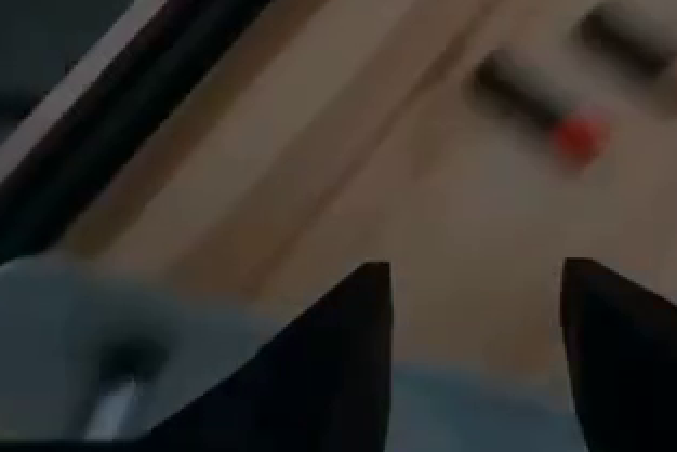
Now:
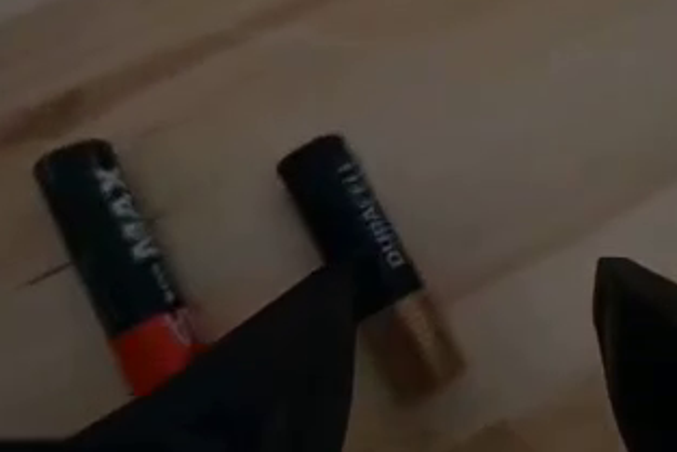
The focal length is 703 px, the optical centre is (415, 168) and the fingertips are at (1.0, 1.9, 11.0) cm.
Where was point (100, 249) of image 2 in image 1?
[522, 99]
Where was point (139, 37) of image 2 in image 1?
out of view
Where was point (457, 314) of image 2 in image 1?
out of view
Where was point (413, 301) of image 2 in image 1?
out of view
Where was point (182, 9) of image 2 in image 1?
out of view
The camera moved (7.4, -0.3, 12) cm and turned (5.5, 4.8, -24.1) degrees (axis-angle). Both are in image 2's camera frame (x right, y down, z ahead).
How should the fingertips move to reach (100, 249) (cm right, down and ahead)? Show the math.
Same point in image 1: (522, 99)
Lens distortion: small
Corrected for the turn = (522, 99) rotated by (-5.5, -4.8, 24.1) degrees = (469, 202)
Parallax in x = 469 - 100 = 369 px
Pixels from centre = 469 - 415 = 54 px
Depth = (focal length * move right - pixels from centre * move ahead) / parallax = (703 * 7.4 - 54 * 12) / 369 = (5202.2 - 648) / 369 = 4554.2 / 369 = 12.3 cm
Right of the camera = (x - centre x) * depth / focal length = (100 - 415) * 12.3 / 703 = -5.5 cm
Down from the camera = (y - centre y) * depth / focal length = (249 - 168) * 12.3 / 703 = 1.4 cm
From the fingertips = (right, down, depth) - fingertips = (-5.5, 1.4, 12.3) - (1.0, 1.9, 11.0) = (-6.5, -0.5, 1.3) cm
Would closing now pinch that exact spot? no
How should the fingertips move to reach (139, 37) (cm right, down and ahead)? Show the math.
Same point in image 1: out of view, so can't triangulate
Depth ~ 14.1 cm
Right of the camera = (x - centre x) * depth / focal length = (139 - 415) * 14.1 / 703 = -5.5 cm
Down from the camera = (y - centre y) * depth / focal length = (37 - 168) * 14.1 / 703 = -2.6 cm
From the fingertips = (right, down, depth) - fingertips = (-5.5, -2.6, 14.1) - (1.0, 1.9, 11.0) = (-6.5, -4.5, 3.1) cm
Would closing now pinch that exact spot? no
